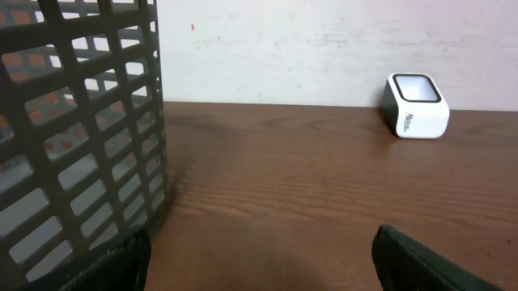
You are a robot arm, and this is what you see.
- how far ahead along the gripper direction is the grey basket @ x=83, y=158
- ~8 centimeters.
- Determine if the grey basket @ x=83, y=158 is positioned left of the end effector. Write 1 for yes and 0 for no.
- 1
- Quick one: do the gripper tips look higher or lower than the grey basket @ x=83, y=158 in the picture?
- Lower.
